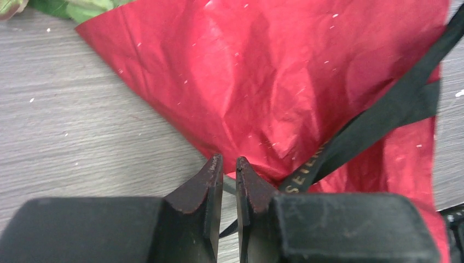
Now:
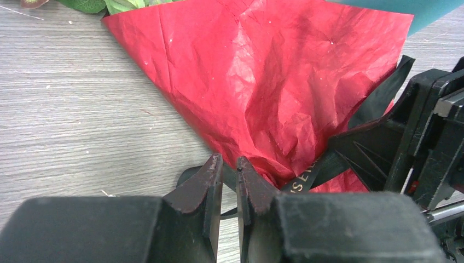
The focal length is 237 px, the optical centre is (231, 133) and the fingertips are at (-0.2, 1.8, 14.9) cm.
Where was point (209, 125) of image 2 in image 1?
[191, 132]
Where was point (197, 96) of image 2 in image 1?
[173, 103]
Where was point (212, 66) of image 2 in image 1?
[183, 68]
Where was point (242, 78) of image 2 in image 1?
[218, 78]
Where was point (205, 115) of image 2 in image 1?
[184, 122]
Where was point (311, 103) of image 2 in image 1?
[312, 94]
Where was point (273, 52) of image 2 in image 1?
[254, 41]
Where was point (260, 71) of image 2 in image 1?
[239, 67]
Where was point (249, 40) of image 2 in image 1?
[221, 33]
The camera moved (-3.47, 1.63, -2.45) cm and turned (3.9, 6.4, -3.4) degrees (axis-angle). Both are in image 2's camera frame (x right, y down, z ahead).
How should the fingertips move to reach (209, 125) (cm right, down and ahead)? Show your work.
In image 1: (191, 132)
Lens distortion: small
With the camera's turn undone = (191, 132) rotated by (-3.9, -6.4, 3.4) degrees = (163, 145)
Parallax in x = 163 − 209 = -46 px
Pixels from centre = 163 − 231 = -68 px
Depth = (focal length × move right − pixels from centre × move ahead) ÷ parallax = (237 × (-3.47) − (-68) × (-2.45)) ÷ (-46) = (-822.39 − 166.6) ÷ (-46) = -988.99 ÷ (-46) = 21.5 cm
Right of the camera = (x − centre x) × depth ÷ focal length = (209 − 231) × 21.5 ÷ 237 = -2.0 cm
Down from the camera = (y − centre y) × depth ÷ focal length = (125 − 133) × 21.5 ÷ 237 = -0.7 cm
Offset = (right, down, depth) − fingertips = (-2.0, -0.7, 21.5) − (-0.2, 1.8, 14.9) = (-1.8, -2.5, 6.6) cm
Between the fingers? no
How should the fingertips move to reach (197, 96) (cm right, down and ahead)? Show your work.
In image 1: (173, 103)
Lens distortion: small
With the camera's turn undone = (173, 103) rotated by (-3.9, -6.4, 3.4) degrees = (146, 114)
Parallax in x = 146 − 197 = -51 px
Pixels from centre = 146 − 231 = -85 px
Depth = (focal length × move right − pixels from centre × move ahead) ÷ parallax = (237 × (-3.47) − (-85) × (-2.45)) ÷ (-51) = (-822.39 − 208.25) ÷ (-51) = -1030.64 ÷ (-51) = 20.2 cm
Right of the camera = (x − centre x) × depth ÷ focal length = (197 − 231) × 20.2 ÷ 237 = -2.9 cm
Down from the camera = (y − centre y) × depth ÷ focal length = (96 − 133) × 20.2 ÷ 237 = -3.2 cm
Offset = (right, down, depth) − fingertips = (-2.9, -3.2, 20.2) − (-0.2, 1.8, 14.9) = (-2.7, -5.0, 5.3) cm
Between the fingers? no
